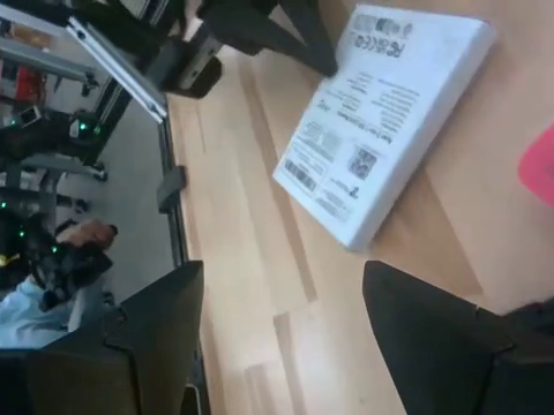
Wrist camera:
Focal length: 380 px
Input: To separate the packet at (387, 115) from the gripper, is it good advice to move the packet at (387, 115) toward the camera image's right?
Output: Yes
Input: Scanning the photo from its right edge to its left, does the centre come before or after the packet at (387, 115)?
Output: After
